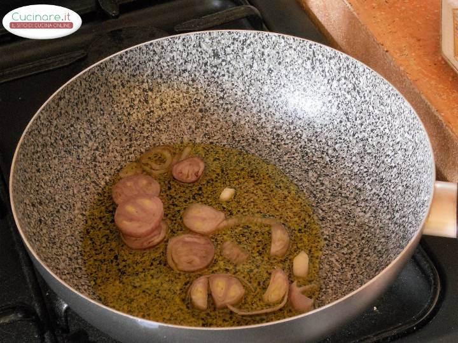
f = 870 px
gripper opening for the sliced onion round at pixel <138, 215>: 3.0 centimetres
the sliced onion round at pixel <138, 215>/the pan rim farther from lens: the sliced onion round
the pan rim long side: 25.4 centimetres
